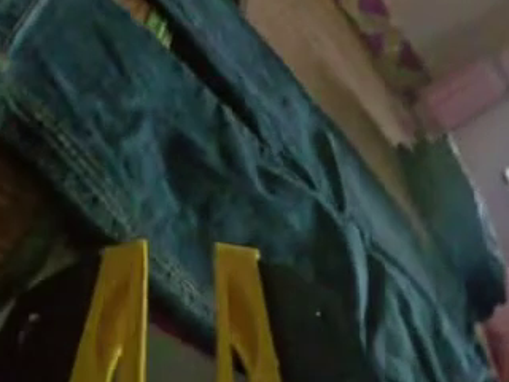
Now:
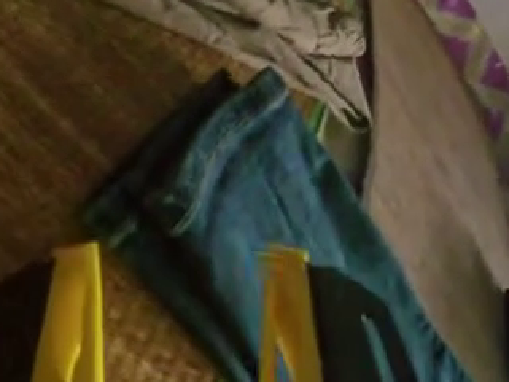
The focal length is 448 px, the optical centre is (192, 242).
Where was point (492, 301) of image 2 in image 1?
[386, 151]
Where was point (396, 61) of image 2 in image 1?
out of view
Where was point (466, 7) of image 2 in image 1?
out of view
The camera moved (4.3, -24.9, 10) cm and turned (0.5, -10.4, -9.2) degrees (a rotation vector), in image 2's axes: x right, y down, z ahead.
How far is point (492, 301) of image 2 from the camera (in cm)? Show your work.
In image 1: (386, 151)
Lens distortion: too large to triangulate
Depth: about 76.4 cm
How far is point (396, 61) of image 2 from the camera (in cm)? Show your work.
In image 1: out of view, so can't triangulate
Depth: about 79.2 cm
